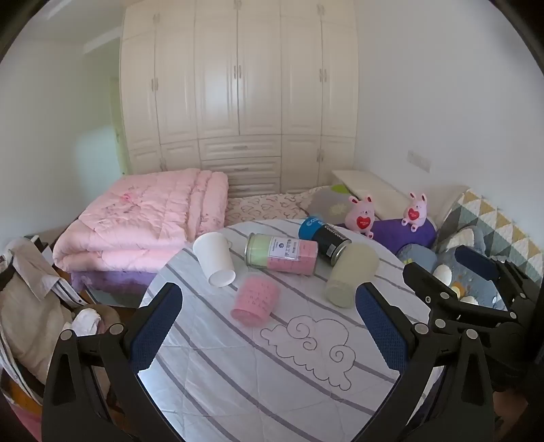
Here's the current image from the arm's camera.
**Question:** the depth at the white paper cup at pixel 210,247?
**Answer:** About 36.9 cm.

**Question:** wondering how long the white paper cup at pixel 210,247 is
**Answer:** About 10.3 cm.

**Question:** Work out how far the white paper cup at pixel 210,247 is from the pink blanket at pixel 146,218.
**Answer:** About 70.3 cm.

